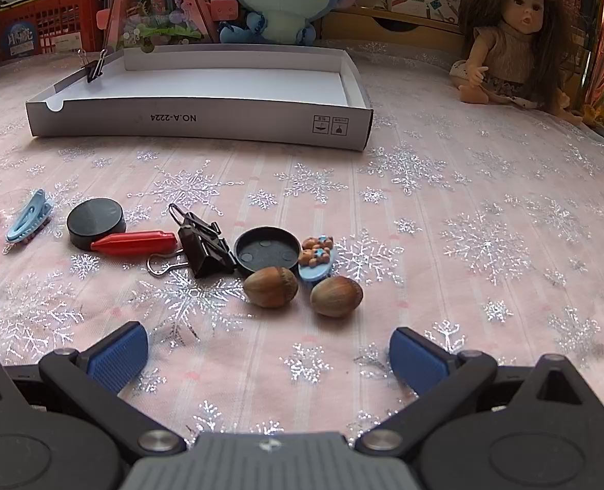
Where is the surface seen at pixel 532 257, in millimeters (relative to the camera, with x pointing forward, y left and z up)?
(212, -147, -8)

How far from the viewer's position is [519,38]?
42.4 centimetres

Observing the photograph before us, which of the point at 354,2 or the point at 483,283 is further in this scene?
the point at 354,2

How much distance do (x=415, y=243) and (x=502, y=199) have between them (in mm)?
104

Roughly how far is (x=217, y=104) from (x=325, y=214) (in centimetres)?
12.1

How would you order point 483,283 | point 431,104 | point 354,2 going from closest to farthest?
point 483,283 → point 431,104 → point 354,2

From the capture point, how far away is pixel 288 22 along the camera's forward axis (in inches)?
17.55

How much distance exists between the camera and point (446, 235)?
0.722 ft

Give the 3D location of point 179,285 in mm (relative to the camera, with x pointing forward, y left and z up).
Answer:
(173, 57, -19)

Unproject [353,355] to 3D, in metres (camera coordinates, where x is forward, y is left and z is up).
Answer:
(0.153, -0.022, -0.046)

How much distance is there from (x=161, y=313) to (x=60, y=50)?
2.125 ft

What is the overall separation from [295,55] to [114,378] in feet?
1.457

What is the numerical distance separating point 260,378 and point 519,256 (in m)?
0.172

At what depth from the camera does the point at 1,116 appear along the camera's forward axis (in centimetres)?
32.3

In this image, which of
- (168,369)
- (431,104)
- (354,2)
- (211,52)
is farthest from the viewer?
(354,2)

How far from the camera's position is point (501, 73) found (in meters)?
0.458

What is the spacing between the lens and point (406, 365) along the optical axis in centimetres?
13.0

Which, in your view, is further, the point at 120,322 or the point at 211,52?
the point at 211,52

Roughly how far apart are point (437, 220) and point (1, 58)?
0.824 m

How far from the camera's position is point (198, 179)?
0.794 ft

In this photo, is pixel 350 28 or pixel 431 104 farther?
pixel 350 28

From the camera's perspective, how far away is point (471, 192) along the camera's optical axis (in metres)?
0.263

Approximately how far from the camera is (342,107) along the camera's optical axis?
0.876 feet
